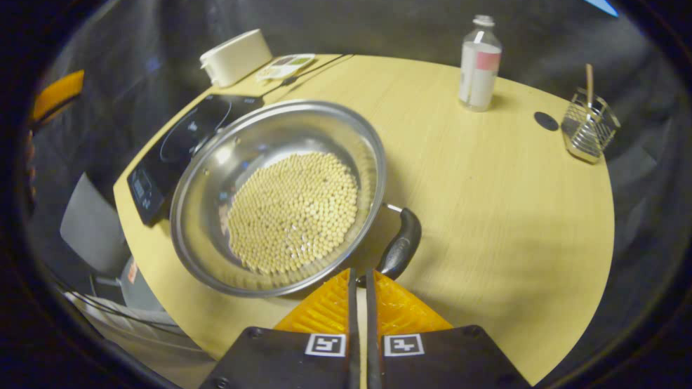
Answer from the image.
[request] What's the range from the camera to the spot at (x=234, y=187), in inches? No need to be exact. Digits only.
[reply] 12
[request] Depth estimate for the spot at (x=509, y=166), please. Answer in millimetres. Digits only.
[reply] 257
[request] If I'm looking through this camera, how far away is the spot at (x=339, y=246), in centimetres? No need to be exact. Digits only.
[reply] 24
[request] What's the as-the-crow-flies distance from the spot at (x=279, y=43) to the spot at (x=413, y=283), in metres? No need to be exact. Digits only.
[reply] 0.85
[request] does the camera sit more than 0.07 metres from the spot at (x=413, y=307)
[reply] yes
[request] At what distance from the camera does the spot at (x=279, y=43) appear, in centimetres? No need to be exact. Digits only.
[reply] 59
